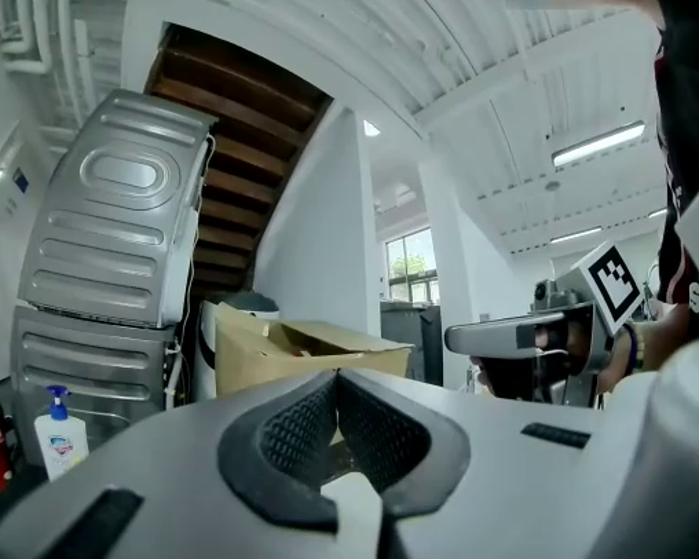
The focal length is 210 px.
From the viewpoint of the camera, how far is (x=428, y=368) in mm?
1542

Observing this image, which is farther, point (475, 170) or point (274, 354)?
point (475, 170)

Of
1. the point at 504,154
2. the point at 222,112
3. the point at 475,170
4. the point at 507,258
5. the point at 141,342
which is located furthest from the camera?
the point at 507,258

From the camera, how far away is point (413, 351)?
4.502ft

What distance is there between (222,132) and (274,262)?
4.014 feet

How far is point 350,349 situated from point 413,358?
90.7cm

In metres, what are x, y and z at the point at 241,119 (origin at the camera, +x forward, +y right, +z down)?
(1.118, -0.742, -1.136)

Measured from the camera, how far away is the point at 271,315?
136.0cm

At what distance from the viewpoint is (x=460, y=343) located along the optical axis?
172 millimetres

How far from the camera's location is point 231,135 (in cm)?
124.5

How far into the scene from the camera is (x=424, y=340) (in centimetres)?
163.3

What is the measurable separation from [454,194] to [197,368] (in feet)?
7.807

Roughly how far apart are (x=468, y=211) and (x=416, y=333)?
2.273m

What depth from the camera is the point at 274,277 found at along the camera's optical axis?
6.173 ft

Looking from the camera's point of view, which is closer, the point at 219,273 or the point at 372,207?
the point at 372,207

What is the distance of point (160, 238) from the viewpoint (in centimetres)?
48.4

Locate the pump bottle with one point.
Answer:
(58, 428)

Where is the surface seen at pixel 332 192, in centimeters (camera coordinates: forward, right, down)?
(134.4, -11.1, -59.7)
